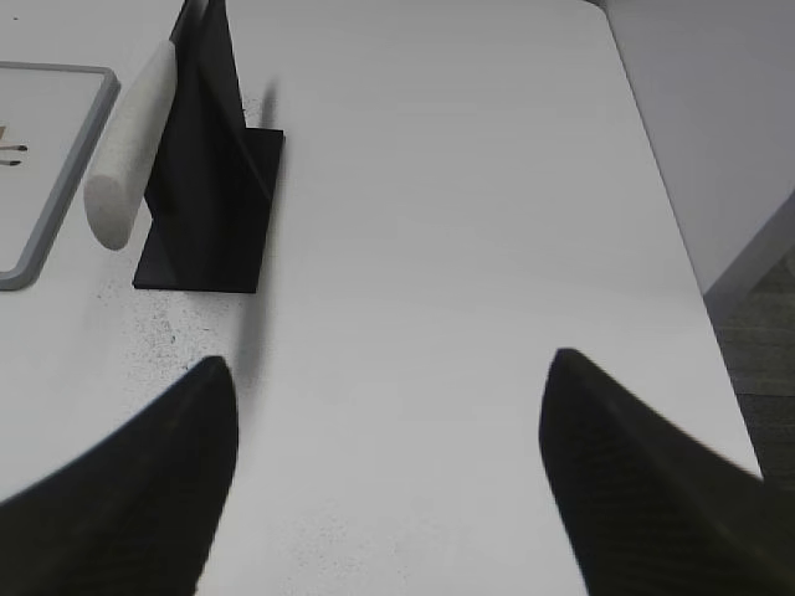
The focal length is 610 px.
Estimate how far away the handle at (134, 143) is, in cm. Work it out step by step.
Physical span ≈ 2.2 cm
Opposite edges: (106, 134), (156, 150)
Span in the image = √((156 - 106)² + (150 - 134)²) = 52 px
Distance = focal length × physical span / span in the image = 610 × 2.2 / 52 = 25.8 cm
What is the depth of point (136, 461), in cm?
8.0
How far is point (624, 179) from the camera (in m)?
0.485
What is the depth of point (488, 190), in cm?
46.8
